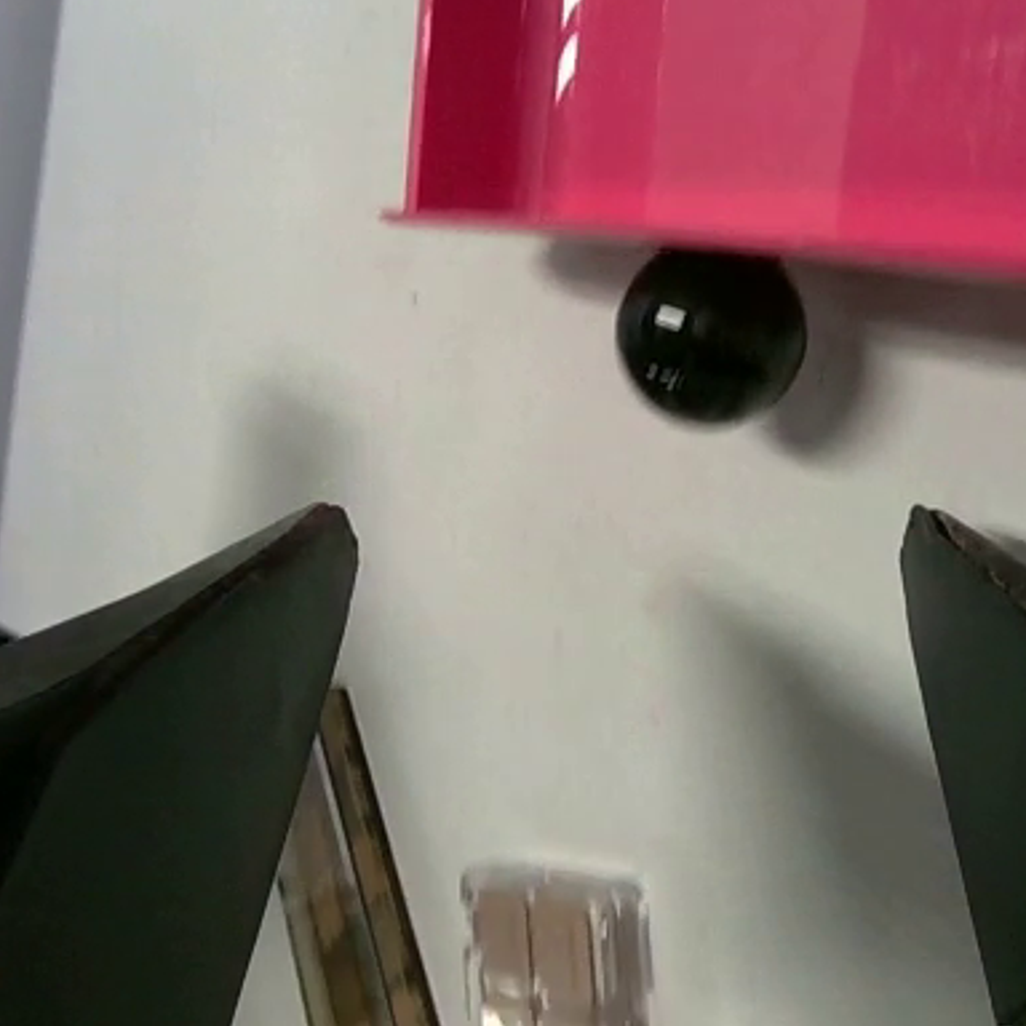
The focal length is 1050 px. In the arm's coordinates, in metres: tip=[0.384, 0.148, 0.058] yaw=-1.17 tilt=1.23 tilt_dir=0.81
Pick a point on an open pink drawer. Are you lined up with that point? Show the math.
Open pink drawer: at (885, 1)
Where the gripper would land, going straight down: (816, 541)
Offset right in the picture ≈ 0.023 m
Offset up in the picture ≈ 0.085 m
Picture right, in the arm's axes = (cos(yaw), sin(yaw)) = (cos(-1.17), sin(-1.17)) = (0.390, -0.921)
Picture up, in the arm's axes = (-sin(yaw), cos(yaw)) = (0.921, 0.390)
Move = offset right × picture right + offset up × picture up = 0.023 × (0.390, -0.921) + 0.085 × (0.921, 0.390) = (0.087, 0.012) m
New position = tip + move = (0.384, 0.148) + (0.087, 0.012) = (0.471, 0.160) m
Length of the move = √(0.087² + 0.012²) = 0.088 m
Lined up (within 0.02 m)? 0.088 ≥ 0.02, so no
